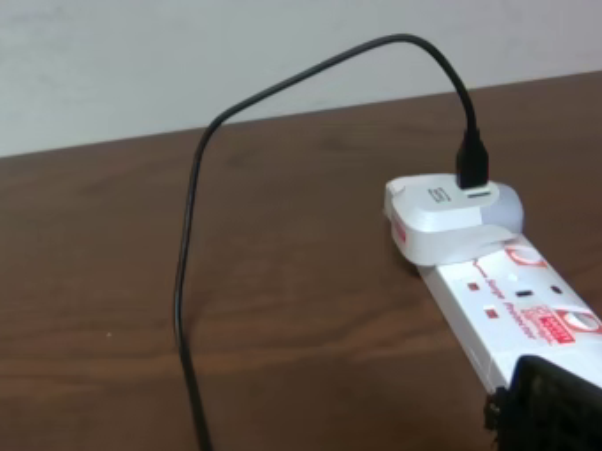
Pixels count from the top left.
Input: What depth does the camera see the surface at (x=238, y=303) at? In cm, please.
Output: About 36.8 cm.
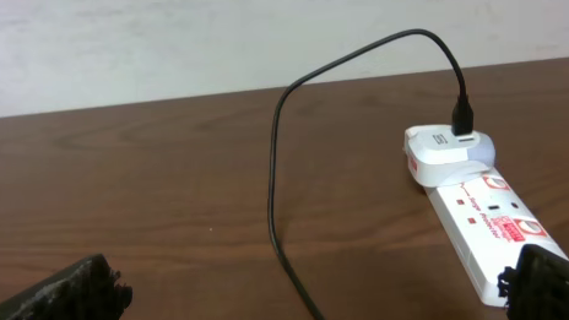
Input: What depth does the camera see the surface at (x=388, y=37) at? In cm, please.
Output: About 55.7 cm.
